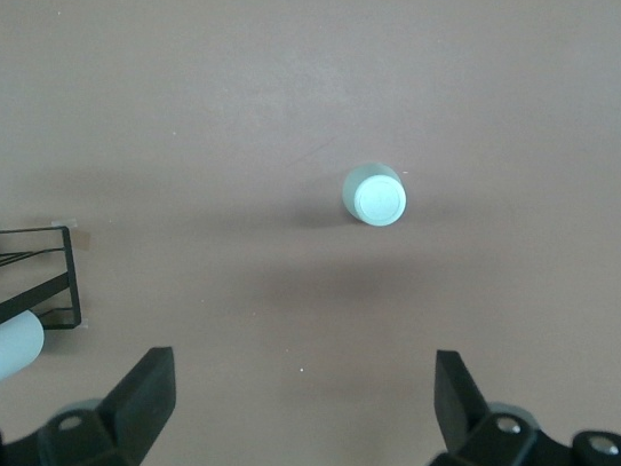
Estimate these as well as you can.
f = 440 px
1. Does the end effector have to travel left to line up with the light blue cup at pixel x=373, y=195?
no
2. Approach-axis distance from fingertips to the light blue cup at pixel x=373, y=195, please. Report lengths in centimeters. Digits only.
31.4
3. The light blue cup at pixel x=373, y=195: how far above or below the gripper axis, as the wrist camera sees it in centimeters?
up 2.8
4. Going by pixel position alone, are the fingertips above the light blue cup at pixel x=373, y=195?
no
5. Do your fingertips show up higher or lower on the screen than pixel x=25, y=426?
higher
